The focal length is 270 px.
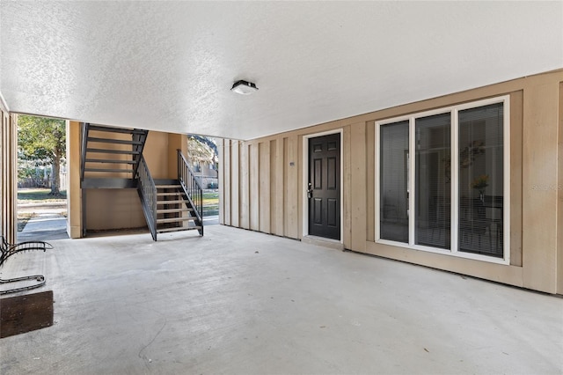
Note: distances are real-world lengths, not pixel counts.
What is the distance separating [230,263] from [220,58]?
9.62 feet

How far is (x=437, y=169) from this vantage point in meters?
3.94

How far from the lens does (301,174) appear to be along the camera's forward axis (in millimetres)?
5949

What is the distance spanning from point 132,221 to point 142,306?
5854mm

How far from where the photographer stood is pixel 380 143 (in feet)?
15.1

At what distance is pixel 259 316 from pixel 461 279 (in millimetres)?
2715

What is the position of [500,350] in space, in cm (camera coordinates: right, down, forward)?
(161, 119, 198)

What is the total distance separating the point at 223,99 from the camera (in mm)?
3934

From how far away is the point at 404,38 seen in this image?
2312 mm

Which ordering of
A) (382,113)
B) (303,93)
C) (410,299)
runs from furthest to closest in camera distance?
(382,113)
(303,93)
(410,299)

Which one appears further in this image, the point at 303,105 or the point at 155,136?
the point at 155,136

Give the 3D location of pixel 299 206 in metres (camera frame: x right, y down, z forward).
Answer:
(0.40, 0.42, 6.02)

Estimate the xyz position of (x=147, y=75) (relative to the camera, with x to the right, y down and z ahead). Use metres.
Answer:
(-1.51, -1.26, 3.05)

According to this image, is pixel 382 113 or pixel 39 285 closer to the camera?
pixel 39 285

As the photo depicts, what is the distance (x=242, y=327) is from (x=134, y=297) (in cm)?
141

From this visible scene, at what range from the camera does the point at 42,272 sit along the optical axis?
12.3 ft

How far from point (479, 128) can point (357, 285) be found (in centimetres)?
260

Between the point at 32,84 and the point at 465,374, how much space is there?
5.11 metres

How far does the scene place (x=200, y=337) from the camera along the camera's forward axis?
2.15 metres

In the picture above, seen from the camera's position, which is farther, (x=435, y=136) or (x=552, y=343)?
(x=435, y=136)

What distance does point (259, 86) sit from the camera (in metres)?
3.44

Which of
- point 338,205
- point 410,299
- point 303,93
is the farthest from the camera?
point 338,205

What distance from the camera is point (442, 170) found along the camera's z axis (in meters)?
3.89
